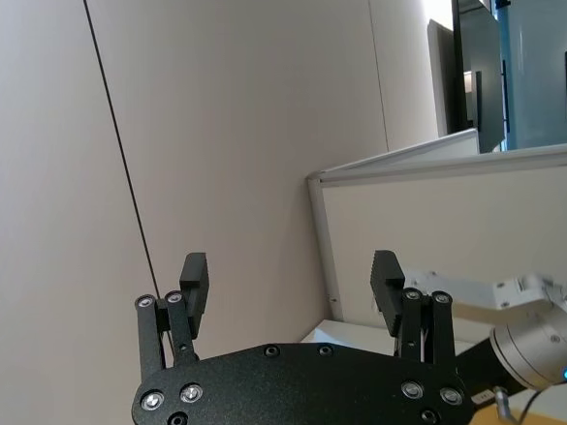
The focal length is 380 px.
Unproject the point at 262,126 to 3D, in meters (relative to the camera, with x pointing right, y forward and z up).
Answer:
(-0.039, 0.696, 0.157)

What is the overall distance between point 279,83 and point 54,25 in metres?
0.403

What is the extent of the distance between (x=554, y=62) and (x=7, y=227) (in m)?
3.184

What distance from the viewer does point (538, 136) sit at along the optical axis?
2.696 m

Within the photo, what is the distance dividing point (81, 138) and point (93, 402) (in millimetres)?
334

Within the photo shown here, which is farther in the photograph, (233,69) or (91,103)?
(233,69)

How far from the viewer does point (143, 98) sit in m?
0.504

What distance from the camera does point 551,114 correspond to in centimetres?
263.6

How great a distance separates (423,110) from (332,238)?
2.555ft

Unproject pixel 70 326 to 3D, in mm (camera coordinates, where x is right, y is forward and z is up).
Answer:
(-261, 455, -140)

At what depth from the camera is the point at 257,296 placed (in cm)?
70.4

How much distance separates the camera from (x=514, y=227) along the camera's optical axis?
0.599 meters

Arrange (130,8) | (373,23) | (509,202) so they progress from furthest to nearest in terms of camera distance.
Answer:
(373,23) > (509,202) > (130,8)

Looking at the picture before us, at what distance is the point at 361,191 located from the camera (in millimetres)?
753

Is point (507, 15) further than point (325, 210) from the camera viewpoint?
Yes

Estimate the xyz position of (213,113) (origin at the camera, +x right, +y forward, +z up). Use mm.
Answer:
(-110, 603, 156)

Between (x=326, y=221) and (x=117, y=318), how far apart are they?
469mm

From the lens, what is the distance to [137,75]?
1.626 ft

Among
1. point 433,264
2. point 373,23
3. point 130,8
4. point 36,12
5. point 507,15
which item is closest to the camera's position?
point 36,12

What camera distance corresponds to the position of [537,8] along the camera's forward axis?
253.7 centimetres

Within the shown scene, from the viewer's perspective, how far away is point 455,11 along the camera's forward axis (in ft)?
5.218

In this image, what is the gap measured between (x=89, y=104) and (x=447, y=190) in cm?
55.3

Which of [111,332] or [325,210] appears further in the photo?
[325,210]
